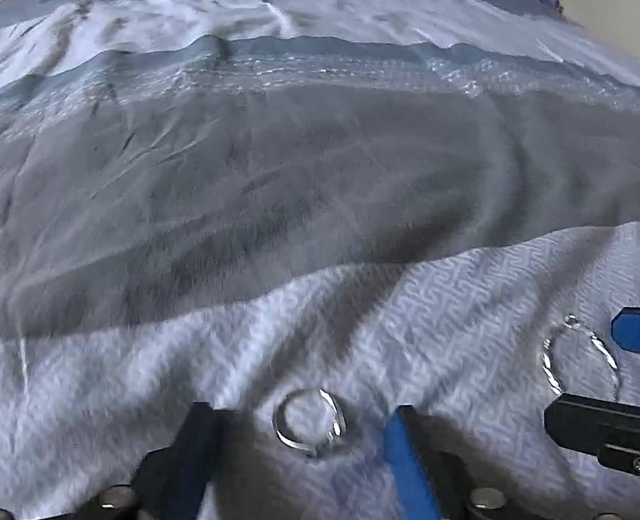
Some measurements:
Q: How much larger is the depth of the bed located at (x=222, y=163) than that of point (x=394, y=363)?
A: 2.4 inches
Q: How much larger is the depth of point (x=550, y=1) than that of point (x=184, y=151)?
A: 47.2 inches
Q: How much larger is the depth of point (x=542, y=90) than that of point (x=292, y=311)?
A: 7.5 inches
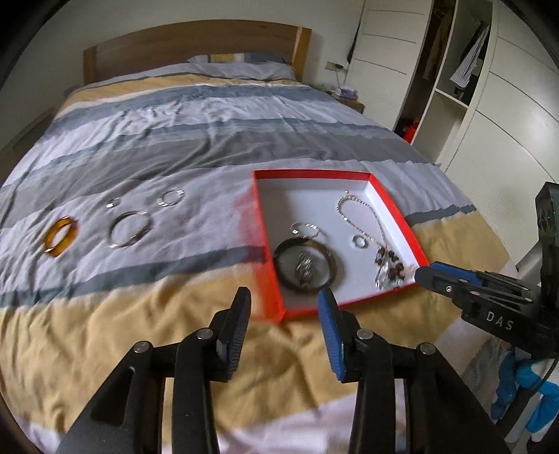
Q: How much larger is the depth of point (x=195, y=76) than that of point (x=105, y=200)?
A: 27.3 inches
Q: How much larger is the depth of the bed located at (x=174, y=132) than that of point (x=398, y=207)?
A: 3.3 inches
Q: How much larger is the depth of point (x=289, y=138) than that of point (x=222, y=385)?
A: 12.7 inches
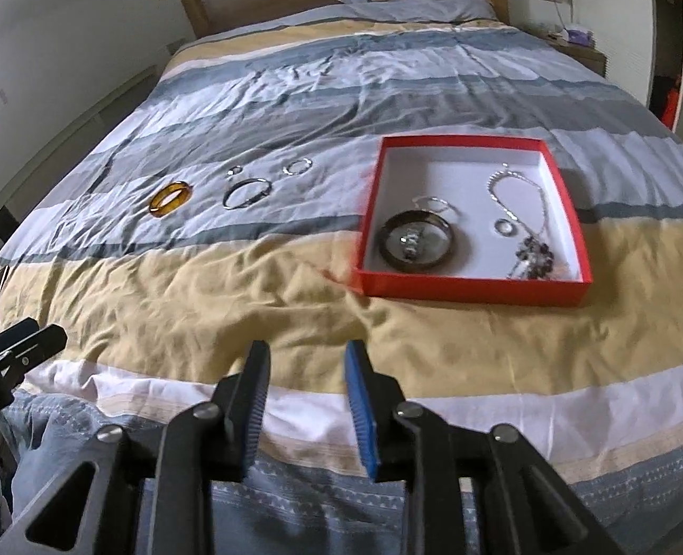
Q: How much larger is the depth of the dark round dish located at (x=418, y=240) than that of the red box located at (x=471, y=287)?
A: 2.8 inches
